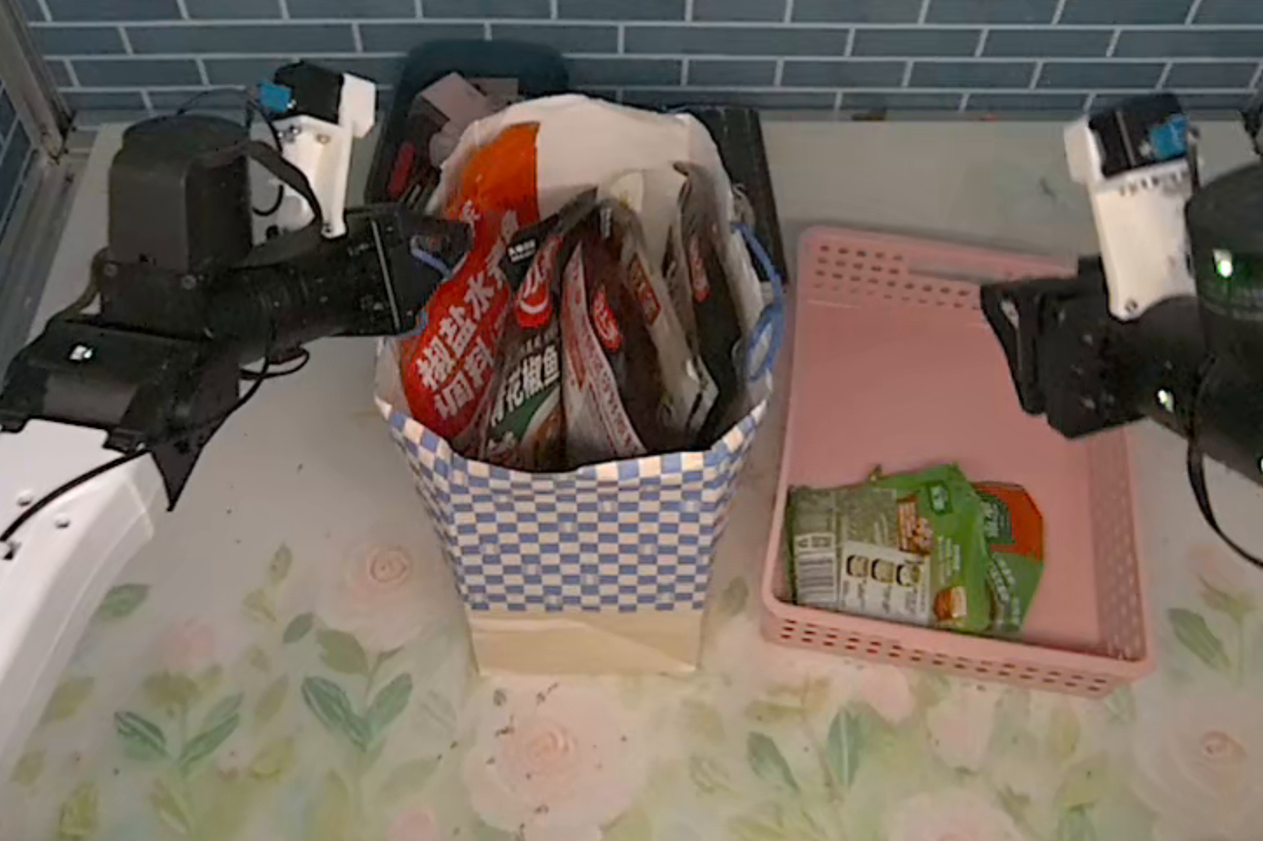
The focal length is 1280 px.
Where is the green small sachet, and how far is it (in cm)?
(942, 545), 90.7 cm
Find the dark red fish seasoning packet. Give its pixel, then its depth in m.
(716, 297), 0.798 m
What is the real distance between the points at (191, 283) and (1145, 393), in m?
0.418
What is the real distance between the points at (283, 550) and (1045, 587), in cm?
56.0
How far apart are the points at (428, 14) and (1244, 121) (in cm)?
80.7
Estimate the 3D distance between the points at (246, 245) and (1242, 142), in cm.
100.7
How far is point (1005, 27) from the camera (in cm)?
119.4
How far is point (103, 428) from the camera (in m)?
0.520
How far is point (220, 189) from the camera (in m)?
0.584
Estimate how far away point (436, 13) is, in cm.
119.4
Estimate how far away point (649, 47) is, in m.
1.222
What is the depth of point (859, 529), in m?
0.934
